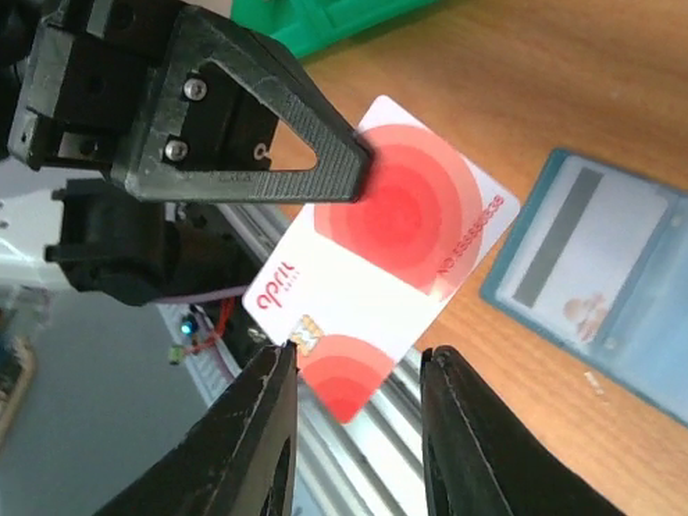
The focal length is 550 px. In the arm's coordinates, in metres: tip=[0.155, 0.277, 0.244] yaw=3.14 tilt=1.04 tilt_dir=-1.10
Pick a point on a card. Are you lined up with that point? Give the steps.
Card: at (360, 274)
Spot straight below the gripper: (651, 408)
Error right in the image: about -0.035 m
Error up in the image: about 0.032 m
Image right, in the arm's axes = (cos(yaw), sin(yaw)) = (cos(3.14), sin(3.14)) = (-1.000, 0.002)
Image up, in the arm's axes = (-sin(yaw), cos(yaw)) = (-0.002, -1.000)
Move = error right * image right + error up * image up = -0.035 * (-1.000, 0.002) + 0.032 * (-0.002, -1.000) = (0.035, -0.032) m
New position = tip + move = (0.155, 0.277) + (0.035, -0.032) = (0.190, 0.245) m
Length of the move = sqrt(0.035^2 + (-0.032)^2) = 0.047 m
Lined up (within 0.02 m)? 0.047 >= 0.02, so no
